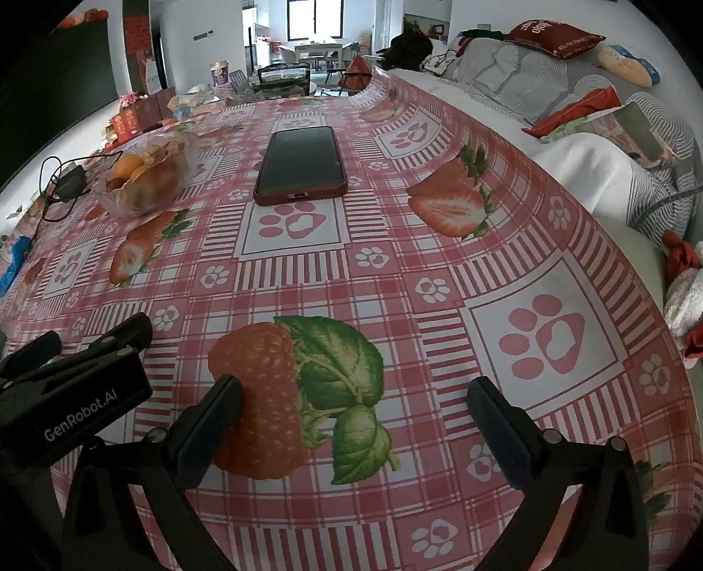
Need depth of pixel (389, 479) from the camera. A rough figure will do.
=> It's roughly 9 cm from the lens.
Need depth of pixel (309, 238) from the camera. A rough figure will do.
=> It's roughly 17 cm from the lens.
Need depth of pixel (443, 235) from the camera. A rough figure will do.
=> It's roughly 17 cm from the lens.
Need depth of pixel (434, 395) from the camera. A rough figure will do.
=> It's roughly 11 cm from the lens.
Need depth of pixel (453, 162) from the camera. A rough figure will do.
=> It's roughly 19 cm from the lens.
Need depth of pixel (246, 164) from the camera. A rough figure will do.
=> It's roughly 24 cm from the lens.
